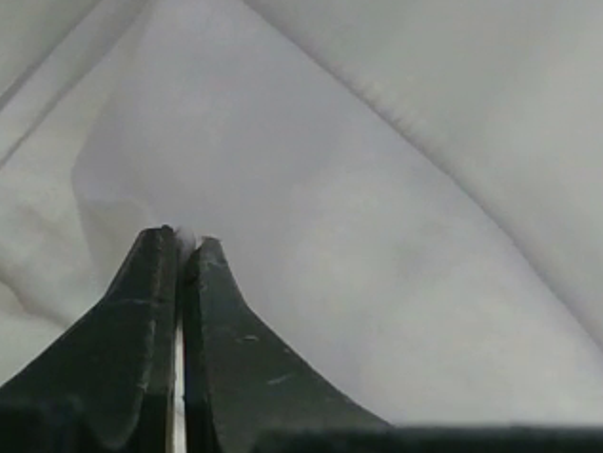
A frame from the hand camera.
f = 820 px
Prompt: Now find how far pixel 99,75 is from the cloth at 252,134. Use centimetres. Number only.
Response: 4.3

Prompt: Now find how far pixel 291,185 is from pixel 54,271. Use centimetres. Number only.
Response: 6.8

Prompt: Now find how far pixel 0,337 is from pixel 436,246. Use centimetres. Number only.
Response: 12.6

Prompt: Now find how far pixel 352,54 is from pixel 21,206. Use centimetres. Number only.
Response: 9.5

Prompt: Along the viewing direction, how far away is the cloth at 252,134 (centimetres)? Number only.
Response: 21.6

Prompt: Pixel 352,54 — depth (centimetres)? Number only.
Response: 21.7

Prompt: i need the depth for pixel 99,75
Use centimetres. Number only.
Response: 19.9

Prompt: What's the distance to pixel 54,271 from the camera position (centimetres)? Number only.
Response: 21.7

